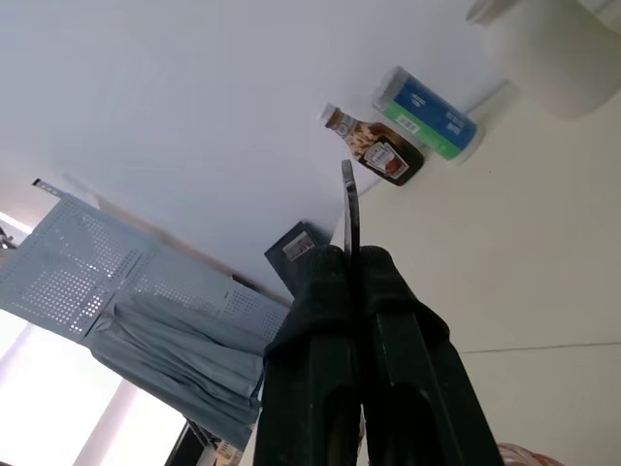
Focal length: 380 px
Query: Give me the difference in range between pixel (198,401) and pixel (328,235), the first being farther. Use cm.
Result: Pixel (198,401) is farther by 29.1 centimetres.
Query: Pixel (583,107) is less than 20 centimetres from camera, true? Write 1 for yes and 0 for no.
Result: 0
Query: Tell me by how much pixel (242,149) is farther from the camera than pixel (382,106). Use cm.
Result: Just about 37.6 centimetres.
Query: So how far is pixel (223,69) from pixel (242,149)? Use cm.
Result: I'd say 20.2 centimetres.
Query: Depth to pixel (107,241), please. Use cm.
Result: Roughly 142.7 centimetres.
Query: What is the depth value of pixel (223,69)? Use cm.
Result: Somewhere near 70.3 centimetres.
Query: What's the as-the-crow-flies distance from pixel (583,107) to pixel (328,235)? Use cm.
Result: About 71.7 centimetres, straight-line.
Query: What is the direct line distance between pixel (382,106) and pixel (107,241)? Use cm.
Result: I get 126.9 centimetres.
